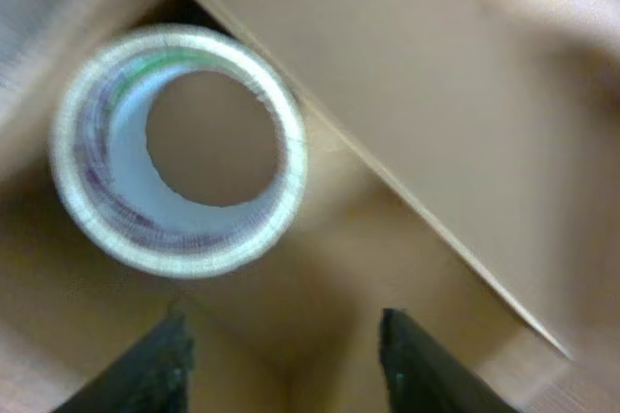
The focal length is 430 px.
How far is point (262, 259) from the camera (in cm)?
25.1
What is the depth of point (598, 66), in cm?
22.5
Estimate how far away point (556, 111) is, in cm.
23.2
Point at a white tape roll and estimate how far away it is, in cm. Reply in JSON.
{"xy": [178, 237], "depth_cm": 19.4}
